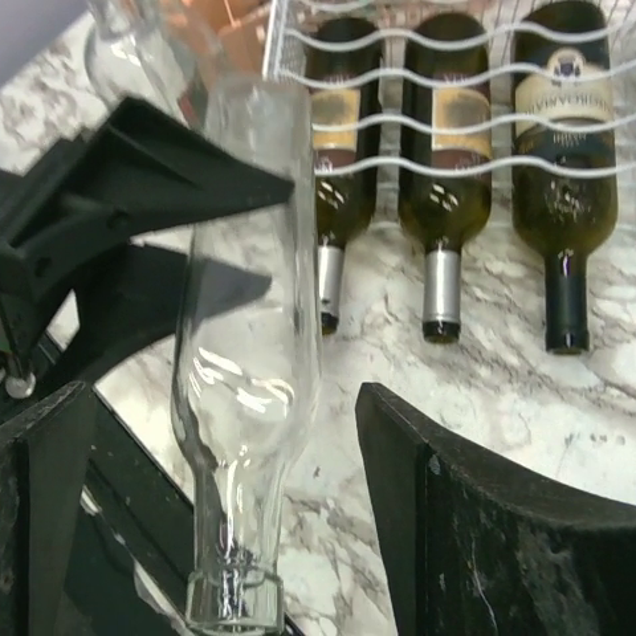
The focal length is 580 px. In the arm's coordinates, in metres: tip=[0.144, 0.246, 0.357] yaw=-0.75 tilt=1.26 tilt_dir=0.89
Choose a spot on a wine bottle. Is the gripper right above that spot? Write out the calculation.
Wine bottle: pixel (345, 105)
Going straight down, the gripper lands at: (266, 433)
Offset right in the image ≈ 0.034 m
Offset up in the image ≈ 0.309 m
Image right, in the arm's axes = (cos(yaw), sin(yaw)) = (cos(-0.75), sin(-0.75)) = (0.732, -0.682)
Image up, in the arm's axes = (-sin(yaw), cos(yaw)) = (0.682, 0.732)
Move = offset right * image right + offset up * image up = 0.034 * (0.732, -0.682) + 0.309 * (0.682, 0.732) = (0.236, 0.203) m
Goal = tip + move = (0.144, 0.246) + (0.236, 0.203) = (0.380, 0.449) m
Distance to move = sqrt(0.236^2 + 0.203^2) = 0.311 m
Lined up (within 0.02 m)? 0.311 >= 0.02, so no
